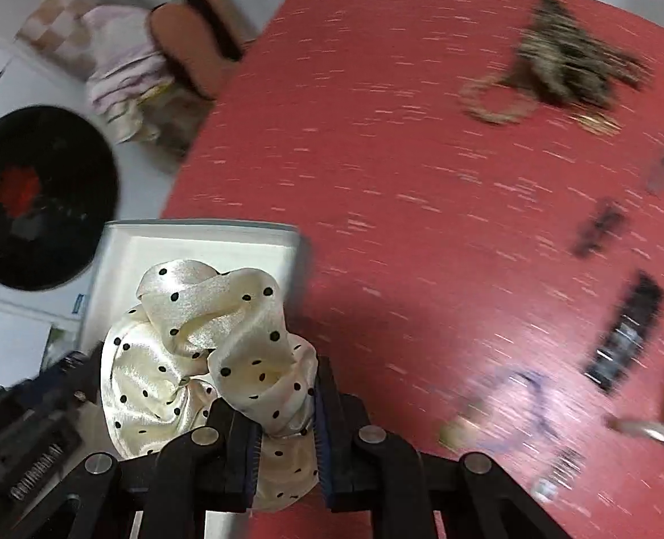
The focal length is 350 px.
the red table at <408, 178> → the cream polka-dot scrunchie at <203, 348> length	0.19 meters
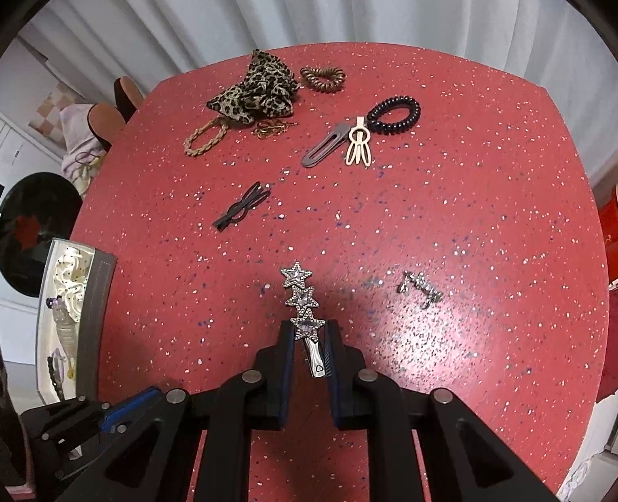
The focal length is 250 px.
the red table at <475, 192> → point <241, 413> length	0.22 meters
